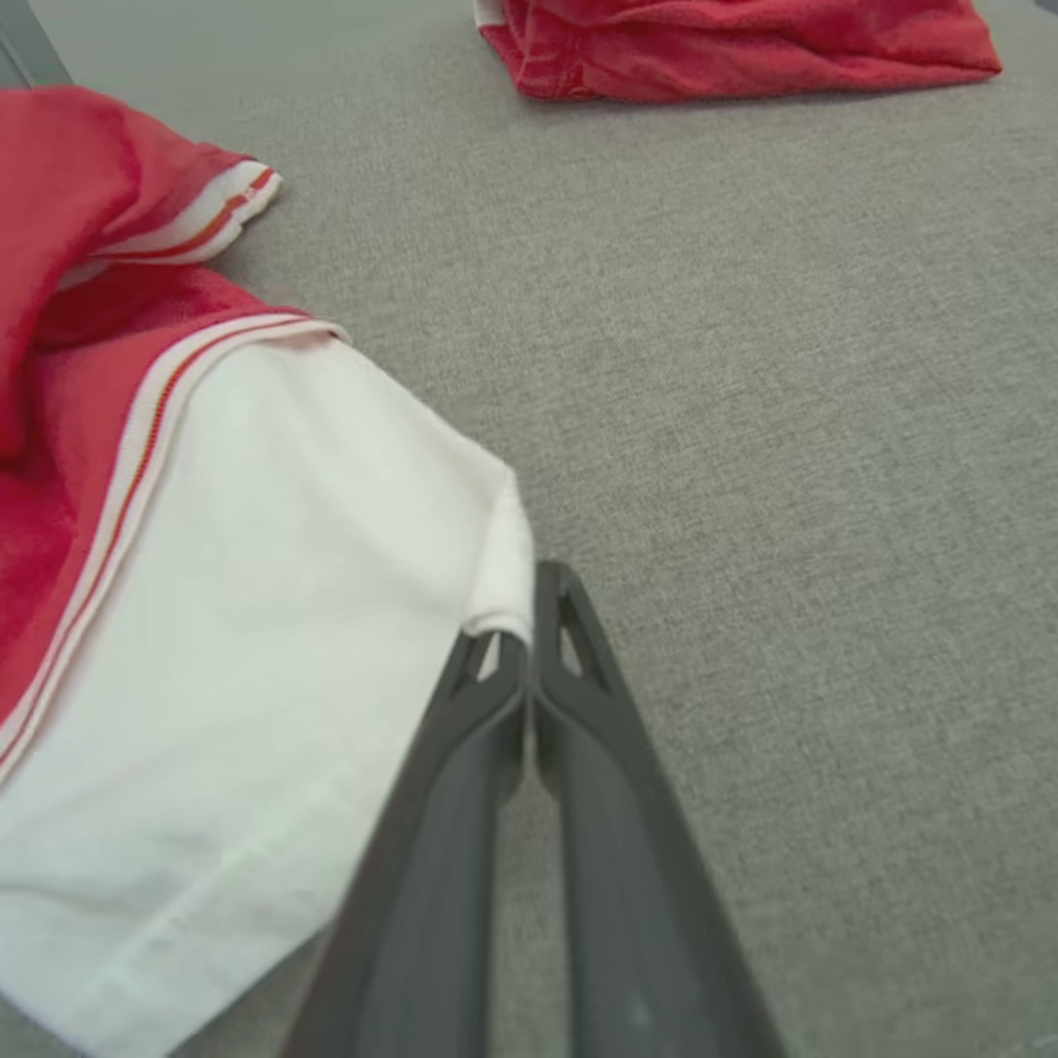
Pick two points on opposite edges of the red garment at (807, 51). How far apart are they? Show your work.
Real size ~ 17.6 cm
Endpoints: (495, 51), (994, 51)
Apparent size = 994 - 495 = 499 px
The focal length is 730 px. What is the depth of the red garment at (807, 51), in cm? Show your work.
Distance from the camera = focal length * real size / apparent size = 730 * 17.6 / 499 = 25.7 cm
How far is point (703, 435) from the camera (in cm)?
16.8
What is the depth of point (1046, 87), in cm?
23.6
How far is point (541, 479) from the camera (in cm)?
16.7
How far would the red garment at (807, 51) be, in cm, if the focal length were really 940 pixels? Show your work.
Distance from the camera = focal length * real size / apparent size = 940 * 17.6 / 499 = 33.2 cm
